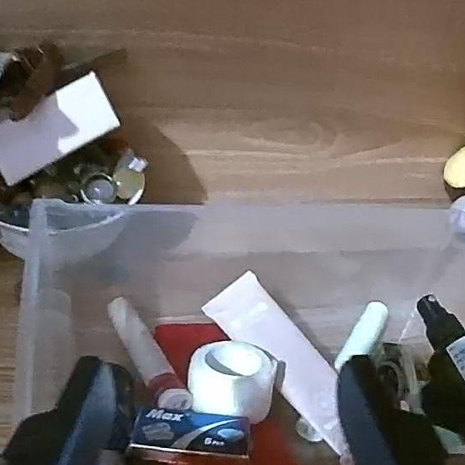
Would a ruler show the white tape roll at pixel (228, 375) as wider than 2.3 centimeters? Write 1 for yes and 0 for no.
1

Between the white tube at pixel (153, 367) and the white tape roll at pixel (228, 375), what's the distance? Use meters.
Around 0.037 meters.

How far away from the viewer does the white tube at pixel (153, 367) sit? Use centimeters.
Around 23.3 centimeters.

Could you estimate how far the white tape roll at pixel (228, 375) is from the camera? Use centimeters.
Around 22.0 centimeters.

